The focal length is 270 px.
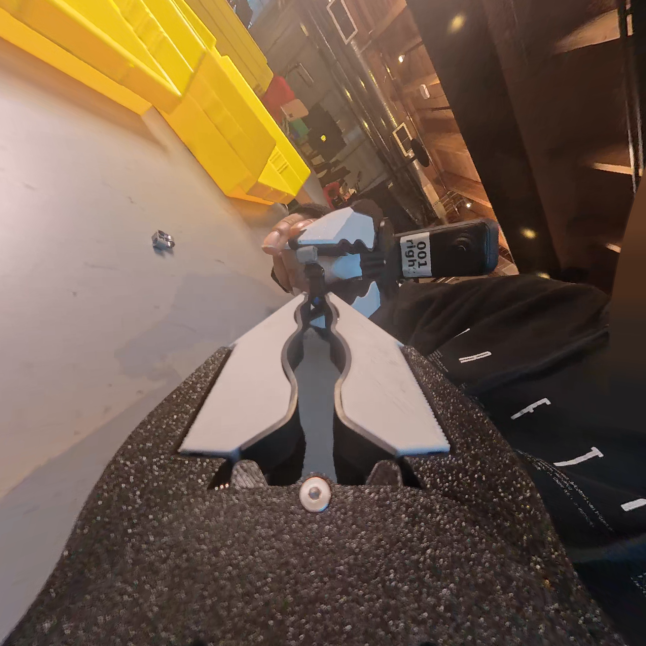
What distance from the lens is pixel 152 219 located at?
22.4cm

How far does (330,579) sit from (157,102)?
0.41 meters

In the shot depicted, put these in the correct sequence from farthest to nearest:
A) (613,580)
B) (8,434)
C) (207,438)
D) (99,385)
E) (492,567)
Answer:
(613,580) > (99,385) > (8,434) > (207,438) > (492,567)

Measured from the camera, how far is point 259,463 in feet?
0.22

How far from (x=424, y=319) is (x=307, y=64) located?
229.41 inches

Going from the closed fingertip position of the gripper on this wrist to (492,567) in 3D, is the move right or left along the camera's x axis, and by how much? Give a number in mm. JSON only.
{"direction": "right", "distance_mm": 27}

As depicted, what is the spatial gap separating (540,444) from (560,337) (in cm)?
12.6

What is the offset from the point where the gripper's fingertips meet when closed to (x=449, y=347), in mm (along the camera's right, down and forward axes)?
(156, 45, 181)

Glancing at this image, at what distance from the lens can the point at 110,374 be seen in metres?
0.13

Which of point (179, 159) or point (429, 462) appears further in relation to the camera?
point (179, 159)

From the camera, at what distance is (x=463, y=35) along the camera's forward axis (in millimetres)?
2890

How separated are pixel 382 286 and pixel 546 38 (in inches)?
161.70

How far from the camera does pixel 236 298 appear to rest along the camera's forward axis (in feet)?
0.85

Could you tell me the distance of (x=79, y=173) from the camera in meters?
0.19

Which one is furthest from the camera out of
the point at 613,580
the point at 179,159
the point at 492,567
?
the point at 179,159

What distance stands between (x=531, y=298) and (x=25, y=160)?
1.532 feet

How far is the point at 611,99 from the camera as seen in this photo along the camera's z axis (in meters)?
2.53

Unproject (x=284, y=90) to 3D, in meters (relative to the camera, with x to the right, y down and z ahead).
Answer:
(-0.390, -2.374, 2.766)

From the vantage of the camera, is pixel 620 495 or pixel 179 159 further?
pixel 179 159

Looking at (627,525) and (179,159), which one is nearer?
(627,525)

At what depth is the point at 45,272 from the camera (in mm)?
133

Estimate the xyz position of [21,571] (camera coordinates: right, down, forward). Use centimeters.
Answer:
(-9.0, 7.4, 8.1)

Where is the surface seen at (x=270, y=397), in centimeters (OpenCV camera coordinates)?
(-1.5, 2.1, 7.7)

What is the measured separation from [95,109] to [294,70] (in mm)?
5584

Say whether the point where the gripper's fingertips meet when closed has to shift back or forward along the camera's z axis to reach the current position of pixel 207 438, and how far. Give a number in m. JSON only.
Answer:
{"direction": "back", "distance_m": 0.086}

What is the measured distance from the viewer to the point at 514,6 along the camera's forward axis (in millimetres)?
2561

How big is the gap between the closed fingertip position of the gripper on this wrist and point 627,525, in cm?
23.7
